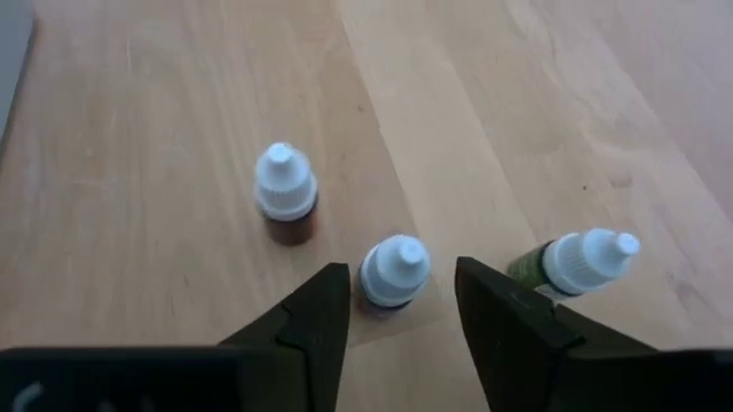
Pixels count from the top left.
How much distance separates the camera from the spot at 546,88? No need to be exact.
18 centimeters
Is the spot at 702,55 nearer the camera than the brown-bodied bottle at 284,191 is? Return a boolean.
false
From this vantage point, how far off is the tilted green bottle at 569,263? No need to be exact.
10 centimeters
When you look at this photo, can you tell me which of the two, the spot at 283,204 or the spot at 686,200, is positioned farther away from the camera that took it?
the spot at 686,200
From where this photo was taken, how far away is the small white-capped bottle at 394,272? No need to be exact.
10 centimeters
What is the depth value of the spot at 393,58? No need to be exact.
17 centimeters
